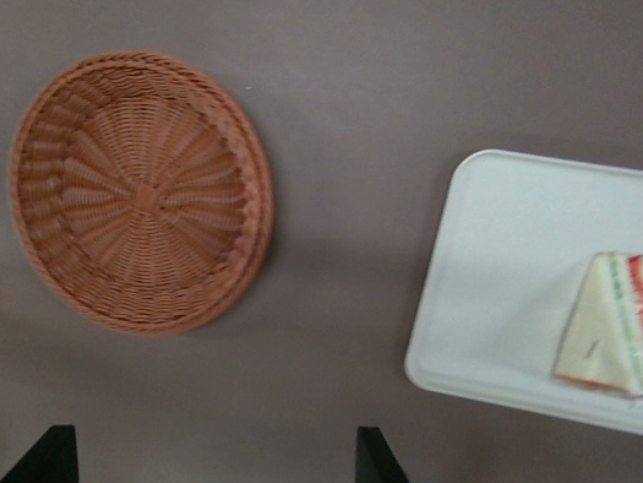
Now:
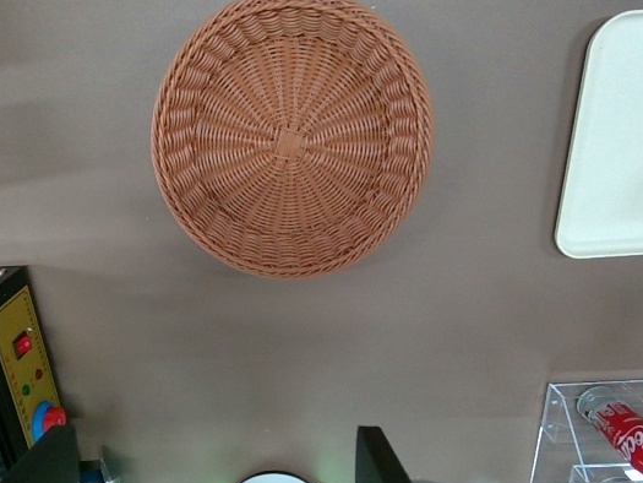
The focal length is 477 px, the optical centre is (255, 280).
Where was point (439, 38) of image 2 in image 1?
[309, 131]
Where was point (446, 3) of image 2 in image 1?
[320, 100]
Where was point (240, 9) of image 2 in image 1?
[103, 60]
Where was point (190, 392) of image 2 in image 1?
[28, 420]
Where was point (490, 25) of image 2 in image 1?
[361, 130]
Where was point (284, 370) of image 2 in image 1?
[121, 424]
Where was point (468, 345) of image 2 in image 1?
[308, 450]
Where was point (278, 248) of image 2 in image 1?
[121, 298]
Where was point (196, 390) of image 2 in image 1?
[34, 420]
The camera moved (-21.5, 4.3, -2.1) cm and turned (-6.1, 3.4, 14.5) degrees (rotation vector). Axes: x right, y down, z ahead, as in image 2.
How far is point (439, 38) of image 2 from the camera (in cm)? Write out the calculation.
Same point in image 1: (309, 131)
Lens distortion: small
With the camera's turn undone = (309, 131) rotated by (6.1, -3.4, -14.5) degrees = (235, 68)
Parallax in x = 235 - 439 = -204 px
Pixels from centre = 235 - 255 = -20 px
Depth = (focal length * move right - pixels from centre * move ahead) / parallax = (477 * (-21.5) - (-20) * (-2.1)) / (-204) = (-10255.5 - 42) / (-204) = -10297.5 / (-204) = 50.5 cm
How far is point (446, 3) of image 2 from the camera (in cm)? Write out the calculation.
Same point in image 1: (320, 100)
Lens distortion: small
With the camera's turn undone = (320, 100) rotated by (6.1, -3.4, -14.5) degrees = (238, 33)
Parallax in x = 238 - 446 = -208 px
Pixels from centre = 238 - 255 = -17 px
Depth = (focal length * move right - pixels from centre * move ahead) / parallax = (477 * (-21.5) - (-17) * (-2.1)) / (-208) = (-10255.5 - 35.7) / (-208) = -10291.2 / (-208) = 49.5 cm
